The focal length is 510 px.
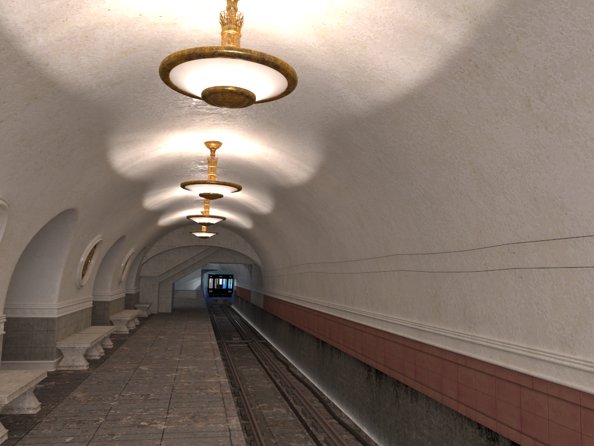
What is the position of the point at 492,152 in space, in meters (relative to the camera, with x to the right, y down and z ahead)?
(1.68, -0.61, 4.43)

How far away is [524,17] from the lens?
318 centimetres

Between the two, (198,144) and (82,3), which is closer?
(82,3)

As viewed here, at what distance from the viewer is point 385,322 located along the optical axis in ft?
27.4

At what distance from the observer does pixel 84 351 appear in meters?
9.72

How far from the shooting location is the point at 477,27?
11.5 feet

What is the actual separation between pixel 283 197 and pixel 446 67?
7.45 m

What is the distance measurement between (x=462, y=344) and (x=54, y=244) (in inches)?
288

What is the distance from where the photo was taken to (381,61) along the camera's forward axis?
14.8 ft

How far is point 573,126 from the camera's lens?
3509 mm

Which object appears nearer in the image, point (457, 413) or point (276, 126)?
point (457, 413)

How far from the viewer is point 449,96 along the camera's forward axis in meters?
4.34

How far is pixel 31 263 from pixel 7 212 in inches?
164

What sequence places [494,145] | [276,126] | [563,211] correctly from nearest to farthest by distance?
[563,211] → [494,145] → [276,126]

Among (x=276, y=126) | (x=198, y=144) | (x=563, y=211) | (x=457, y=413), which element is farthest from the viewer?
(x=198, y=144)

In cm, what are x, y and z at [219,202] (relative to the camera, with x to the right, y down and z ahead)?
(-236, -61, 1566)

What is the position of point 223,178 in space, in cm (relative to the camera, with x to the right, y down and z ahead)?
(-167, -101, 1170)

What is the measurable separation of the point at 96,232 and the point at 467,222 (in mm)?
8178

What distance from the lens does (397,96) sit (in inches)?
192

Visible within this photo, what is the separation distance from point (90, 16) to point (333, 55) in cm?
208

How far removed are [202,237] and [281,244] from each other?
3.27m

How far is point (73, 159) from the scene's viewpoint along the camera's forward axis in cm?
669

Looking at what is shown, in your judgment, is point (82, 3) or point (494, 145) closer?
point (82, 3)
